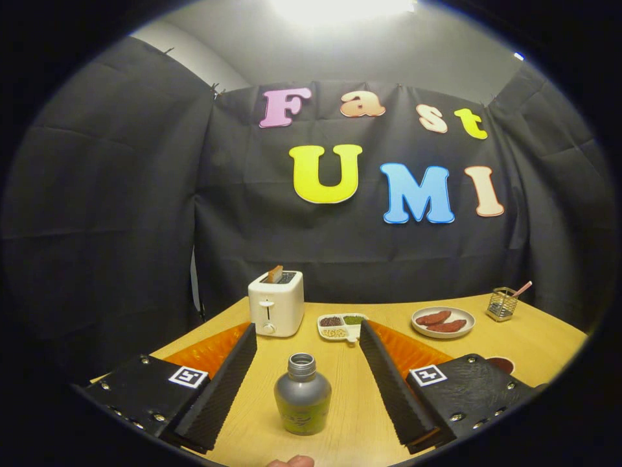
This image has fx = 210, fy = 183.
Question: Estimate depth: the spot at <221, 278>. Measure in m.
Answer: approx. 0.874 m

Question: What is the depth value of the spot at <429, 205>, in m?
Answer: approx. 0.820 m

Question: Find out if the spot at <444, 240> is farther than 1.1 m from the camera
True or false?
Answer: false

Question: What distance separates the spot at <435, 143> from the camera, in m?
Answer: approx. 0.837 m

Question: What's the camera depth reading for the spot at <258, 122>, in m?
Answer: approx. 0.926 m

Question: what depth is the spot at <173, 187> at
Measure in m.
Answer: approx. 0.766 m

